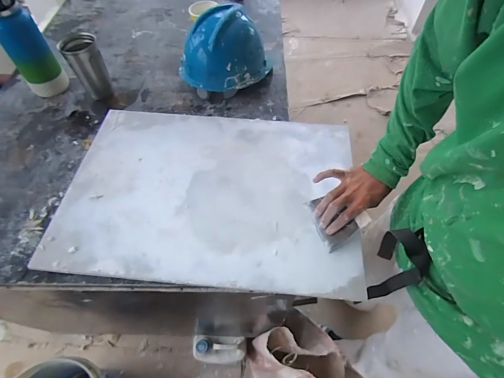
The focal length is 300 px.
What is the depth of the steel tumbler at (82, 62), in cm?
76.1
